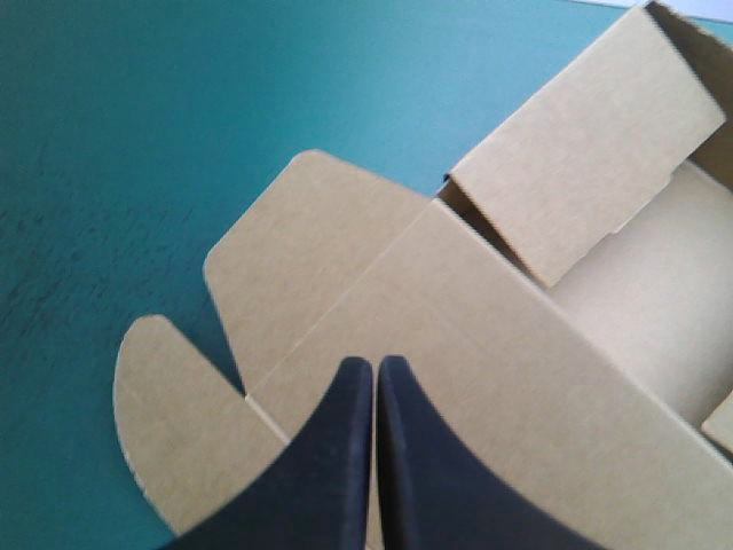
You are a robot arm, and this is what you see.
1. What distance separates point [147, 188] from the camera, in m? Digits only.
0.482
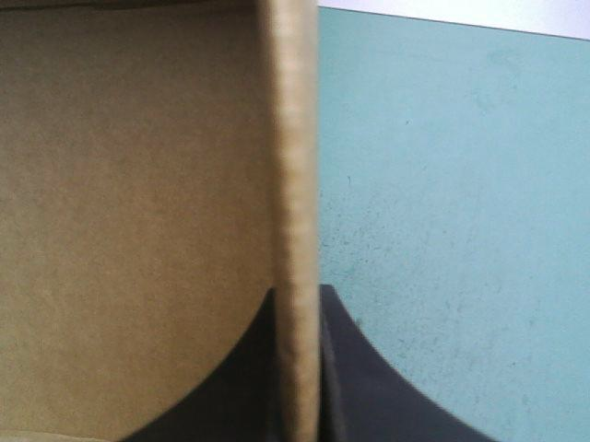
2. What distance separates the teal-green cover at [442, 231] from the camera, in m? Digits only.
0.439
